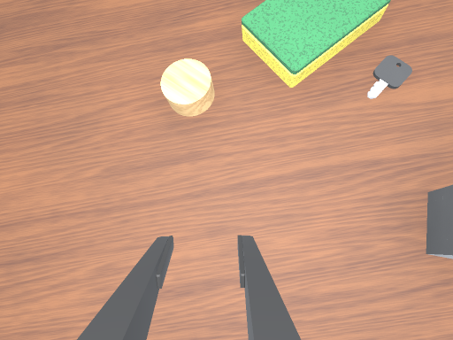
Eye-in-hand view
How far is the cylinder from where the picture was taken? I'd say 8.8 in.
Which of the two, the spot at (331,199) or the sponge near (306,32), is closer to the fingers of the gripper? My pick is the spot at (331,199).
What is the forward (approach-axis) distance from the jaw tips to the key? Still 5.2 in.
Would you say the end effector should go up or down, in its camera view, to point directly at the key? Up from the camera's view.
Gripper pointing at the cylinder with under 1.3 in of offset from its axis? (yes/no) no
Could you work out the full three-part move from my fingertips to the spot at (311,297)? The move is 2.7 in right, 3.0 in down and 1.9 in forward.
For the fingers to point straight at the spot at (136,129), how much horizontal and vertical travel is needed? About 2.6 in left and 1.0 in up.
